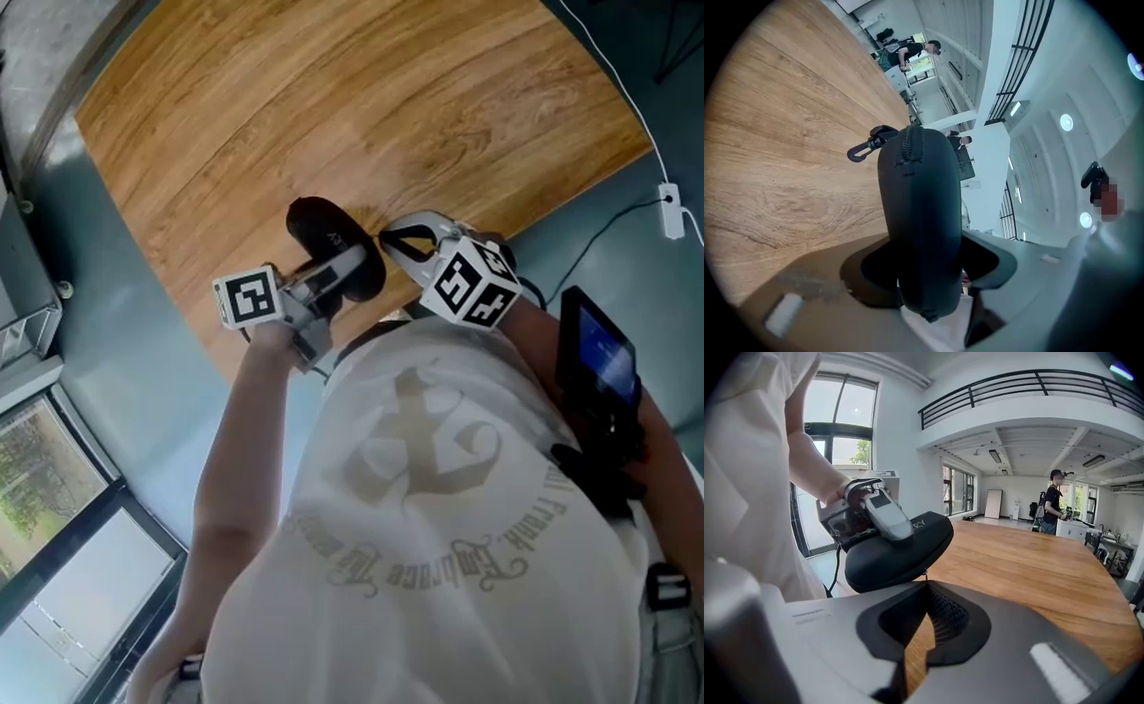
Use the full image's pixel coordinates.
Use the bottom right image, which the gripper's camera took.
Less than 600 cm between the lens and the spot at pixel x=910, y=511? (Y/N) Y
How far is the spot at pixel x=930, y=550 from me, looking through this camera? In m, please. 0.114 m
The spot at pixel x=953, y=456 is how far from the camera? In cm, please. 337.9 cm
